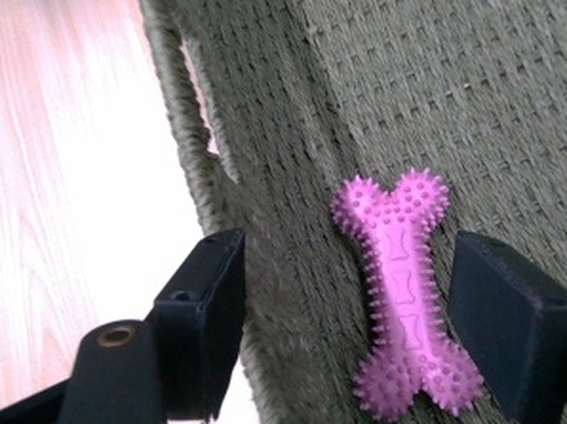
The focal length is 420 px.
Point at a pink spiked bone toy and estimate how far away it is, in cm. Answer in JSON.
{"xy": [415, 360], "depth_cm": 18.6}
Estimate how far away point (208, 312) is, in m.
0.070
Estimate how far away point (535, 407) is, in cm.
7.3
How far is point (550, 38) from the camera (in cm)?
23.4
